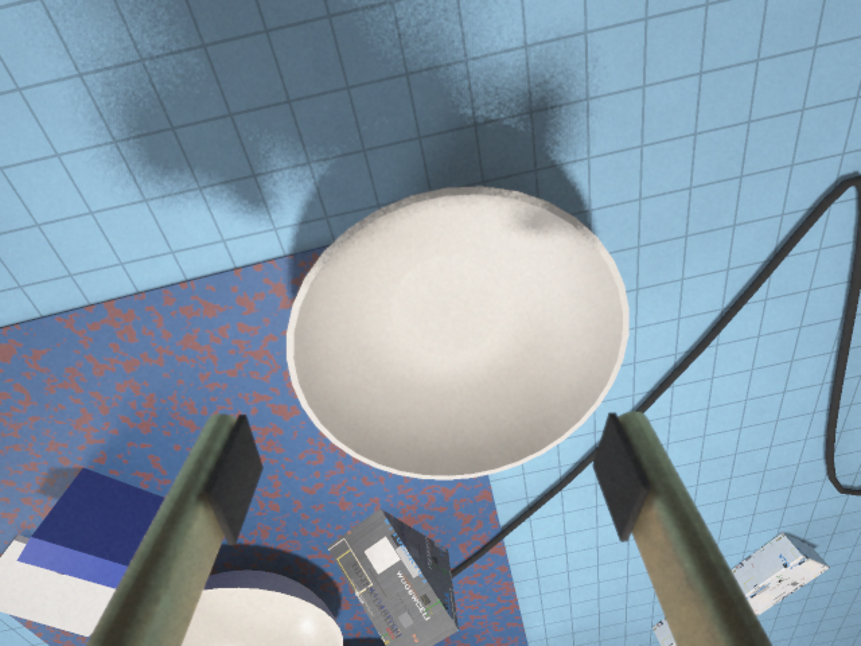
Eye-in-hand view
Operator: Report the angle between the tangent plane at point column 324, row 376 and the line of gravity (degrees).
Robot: 25
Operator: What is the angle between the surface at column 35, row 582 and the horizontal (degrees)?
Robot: 0
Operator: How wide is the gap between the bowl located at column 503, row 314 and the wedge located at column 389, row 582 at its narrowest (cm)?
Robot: 11.0
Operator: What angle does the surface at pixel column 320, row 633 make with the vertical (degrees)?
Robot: 45
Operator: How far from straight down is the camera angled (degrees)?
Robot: 30
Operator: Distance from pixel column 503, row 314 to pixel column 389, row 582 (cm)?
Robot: 22.6
